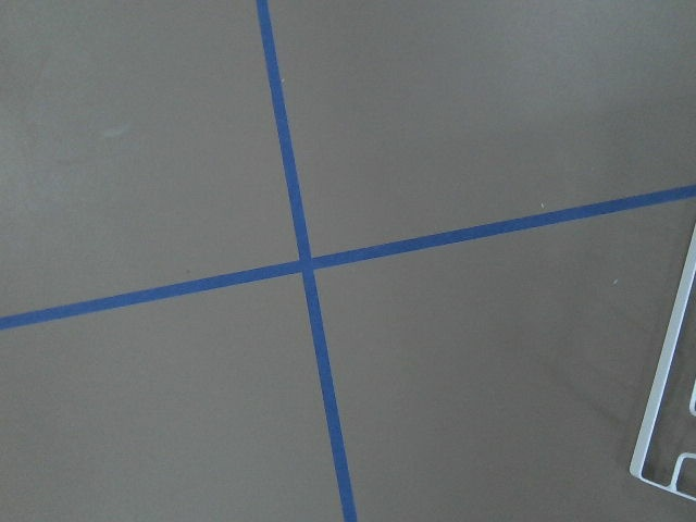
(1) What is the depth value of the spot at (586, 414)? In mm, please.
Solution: approximately 406 mm
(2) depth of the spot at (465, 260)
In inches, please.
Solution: approximately 16.8 in
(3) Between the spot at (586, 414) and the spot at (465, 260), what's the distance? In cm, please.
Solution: approximately 15.6 cm
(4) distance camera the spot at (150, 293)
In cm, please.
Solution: approximately 41.7 cm
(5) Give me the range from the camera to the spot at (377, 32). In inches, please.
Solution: approximately 18.1 in
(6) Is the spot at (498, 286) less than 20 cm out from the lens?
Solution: no
